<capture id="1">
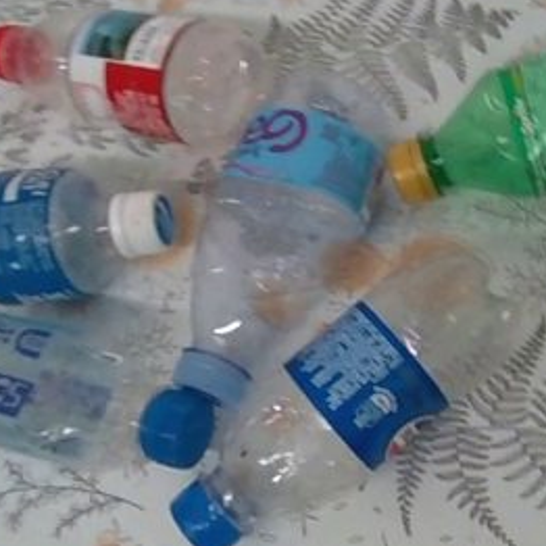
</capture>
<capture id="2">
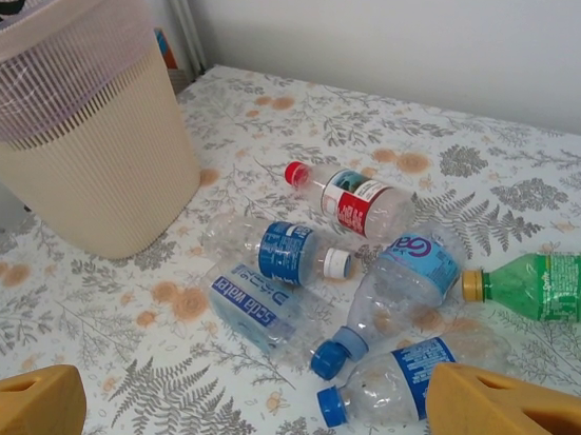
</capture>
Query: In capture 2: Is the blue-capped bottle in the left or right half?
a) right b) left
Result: a
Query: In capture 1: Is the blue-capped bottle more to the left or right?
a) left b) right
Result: b
